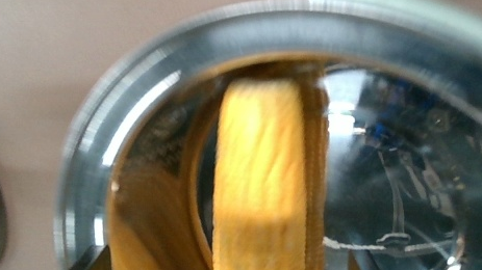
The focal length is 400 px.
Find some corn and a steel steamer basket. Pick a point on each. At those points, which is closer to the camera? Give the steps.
Corn: pixel (260, 162), depth: about 18.1 cm
Steel steamer basket: pixel (459, 152), depth: about 23.5 cm
Comparison: 18.1 < 23.5
Closer to the camera: corn
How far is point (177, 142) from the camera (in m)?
0.235
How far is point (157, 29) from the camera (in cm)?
30.7
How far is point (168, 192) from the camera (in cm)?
24.2
